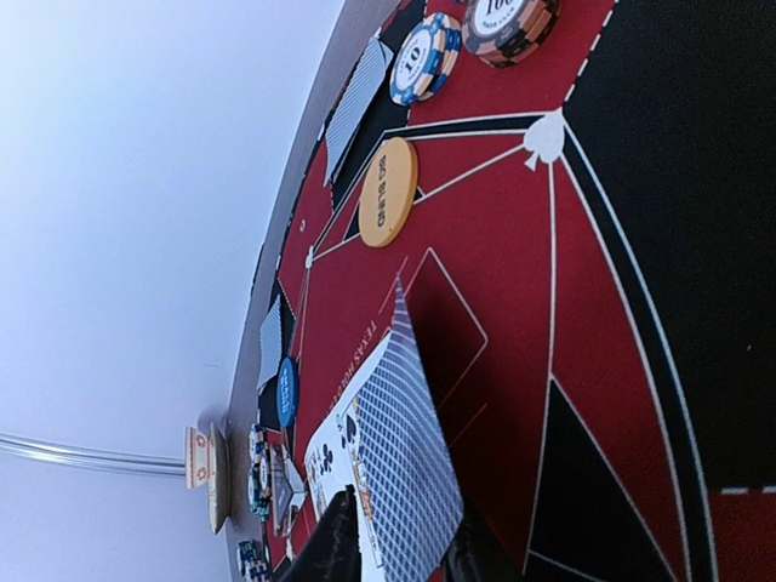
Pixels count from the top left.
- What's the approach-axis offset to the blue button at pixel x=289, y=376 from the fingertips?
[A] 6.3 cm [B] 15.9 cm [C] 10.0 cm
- [B]
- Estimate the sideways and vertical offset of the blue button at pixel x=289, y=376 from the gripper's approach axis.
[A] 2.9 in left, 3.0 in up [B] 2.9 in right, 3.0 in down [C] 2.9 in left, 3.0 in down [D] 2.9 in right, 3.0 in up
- [C]
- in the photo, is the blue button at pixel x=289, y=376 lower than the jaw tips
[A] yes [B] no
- [B]
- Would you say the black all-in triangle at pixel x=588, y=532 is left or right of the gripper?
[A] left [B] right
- [B]
